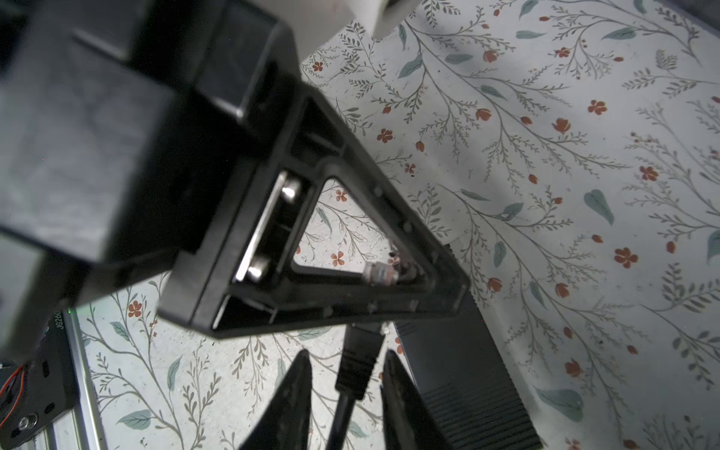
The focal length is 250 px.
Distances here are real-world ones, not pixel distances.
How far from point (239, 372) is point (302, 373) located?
0.194 meters

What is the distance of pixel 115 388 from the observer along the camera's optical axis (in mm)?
242

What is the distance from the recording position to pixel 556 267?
22.0 cm

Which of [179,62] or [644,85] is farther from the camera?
[644,85]

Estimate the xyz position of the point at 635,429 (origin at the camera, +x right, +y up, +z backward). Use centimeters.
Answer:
(21.0, -14.3, -18.4)

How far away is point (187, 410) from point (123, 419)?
0.208 ft

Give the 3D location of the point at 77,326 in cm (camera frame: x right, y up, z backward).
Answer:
(-28.3, -10.5, -26.5)

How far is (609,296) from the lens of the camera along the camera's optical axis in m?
0.209

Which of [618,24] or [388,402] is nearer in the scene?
[388,402]

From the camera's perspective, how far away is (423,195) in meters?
0.254

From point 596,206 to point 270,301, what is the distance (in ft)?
0.979

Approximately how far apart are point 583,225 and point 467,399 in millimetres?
177

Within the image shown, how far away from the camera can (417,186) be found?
25.7cm

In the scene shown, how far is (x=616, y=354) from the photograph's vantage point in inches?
7.77

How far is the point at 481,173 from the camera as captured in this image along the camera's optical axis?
25.2 centimetres

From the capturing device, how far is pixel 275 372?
0.227 meters

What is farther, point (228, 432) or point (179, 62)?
point (228, 432)

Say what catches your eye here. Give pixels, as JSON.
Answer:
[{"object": "clear plug", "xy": [380, 275]}]
